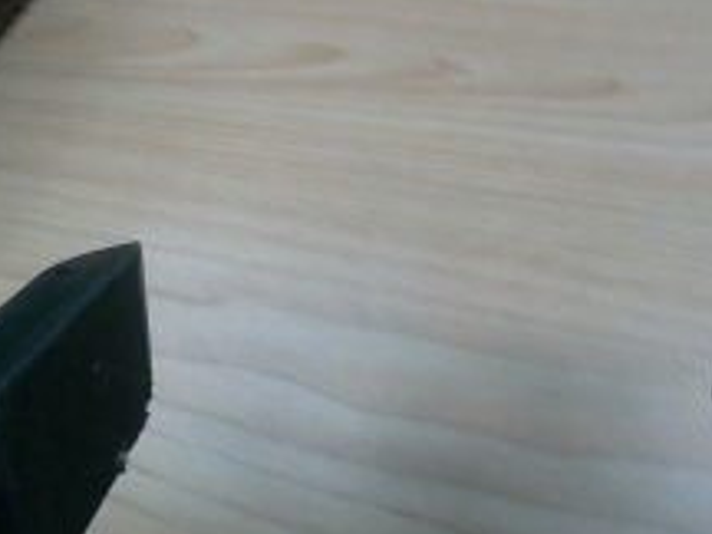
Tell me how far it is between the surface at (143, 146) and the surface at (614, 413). I'd say 14.5 cm.
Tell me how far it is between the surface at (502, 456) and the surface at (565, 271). I'd say 4.9 cm.
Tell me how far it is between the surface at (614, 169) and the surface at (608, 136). I'd say 1.2 cm.
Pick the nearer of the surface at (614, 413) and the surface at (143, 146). The surface at (614, 413) is nearer the lens.
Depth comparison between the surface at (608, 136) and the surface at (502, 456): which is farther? The farther one is the surface at (608, 136).
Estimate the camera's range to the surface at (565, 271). That's 17.0 cm.
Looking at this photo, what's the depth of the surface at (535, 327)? The depth is 16.3 cm.
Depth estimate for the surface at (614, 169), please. It's roughly 18.7 cm from the lens.
